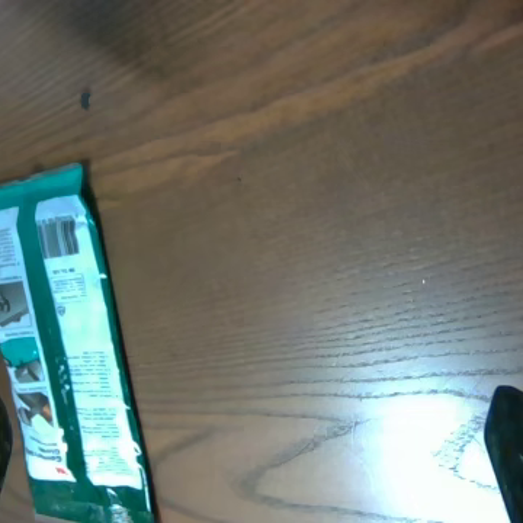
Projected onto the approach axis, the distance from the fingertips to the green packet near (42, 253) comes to 273 mm.
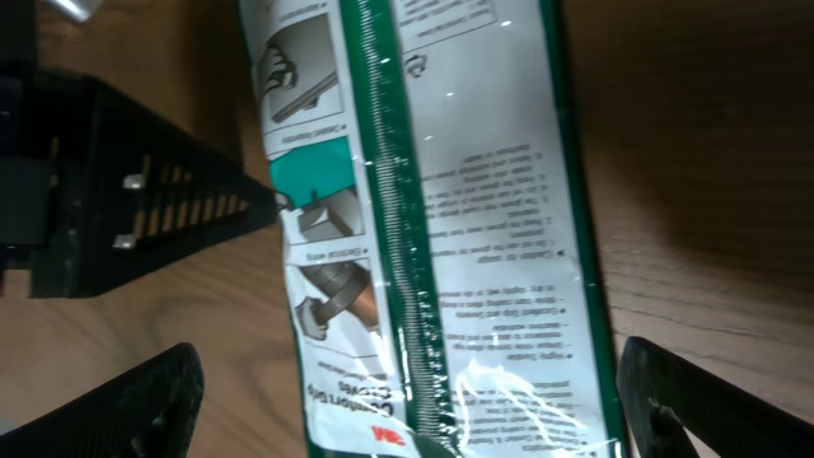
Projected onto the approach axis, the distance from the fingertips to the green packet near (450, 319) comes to 50 mm.
